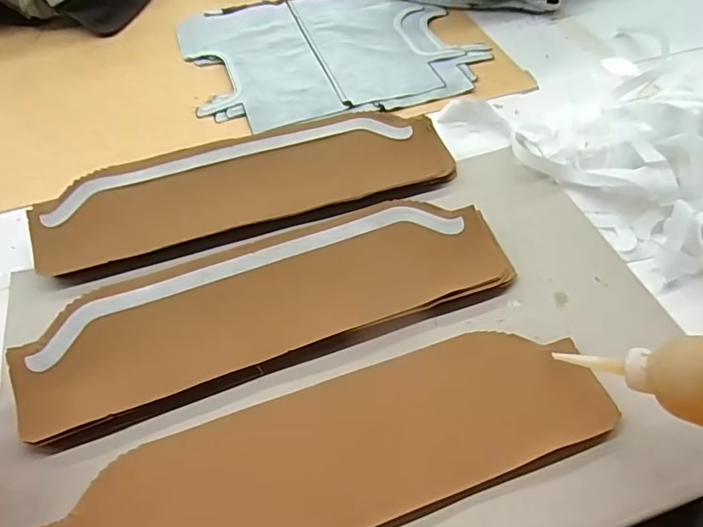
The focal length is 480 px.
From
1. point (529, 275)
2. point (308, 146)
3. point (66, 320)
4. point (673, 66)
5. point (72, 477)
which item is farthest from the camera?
point (673, 66)

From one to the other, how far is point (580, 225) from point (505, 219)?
0.238 ft

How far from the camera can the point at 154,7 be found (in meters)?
0.746

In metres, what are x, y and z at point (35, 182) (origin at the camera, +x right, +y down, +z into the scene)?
(-0.364, -0.093, 0.546)

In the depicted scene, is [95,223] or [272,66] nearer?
[95,223]

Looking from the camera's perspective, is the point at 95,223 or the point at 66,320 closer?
the point at 66,320

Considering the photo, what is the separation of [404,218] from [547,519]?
26.4 cm

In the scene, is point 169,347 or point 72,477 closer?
point 72,477

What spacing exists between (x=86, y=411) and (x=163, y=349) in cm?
7.0

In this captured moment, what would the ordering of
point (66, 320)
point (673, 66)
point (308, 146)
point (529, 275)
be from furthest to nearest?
point (673, 66) → point (308, 146) → point (529, 275) → point (66, 320)

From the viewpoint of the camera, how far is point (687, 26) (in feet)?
2.463

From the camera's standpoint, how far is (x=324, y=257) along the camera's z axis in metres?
0.441

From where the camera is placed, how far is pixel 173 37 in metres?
0.701

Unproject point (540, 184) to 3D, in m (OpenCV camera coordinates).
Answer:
(0.202, -0.084, 0.516)

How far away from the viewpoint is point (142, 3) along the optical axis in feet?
2.458

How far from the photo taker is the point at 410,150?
20.41 inches

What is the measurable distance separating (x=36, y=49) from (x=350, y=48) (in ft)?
1.496

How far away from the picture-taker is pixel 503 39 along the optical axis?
2.255ft

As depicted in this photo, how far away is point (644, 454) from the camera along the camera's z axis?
13.82 inches

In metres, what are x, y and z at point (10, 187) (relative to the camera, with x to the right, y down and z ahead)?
(-0.386, -0.086, 0.538)

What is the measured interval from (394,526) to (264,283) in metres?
0.215

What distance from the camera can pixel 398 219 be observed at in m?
0.458
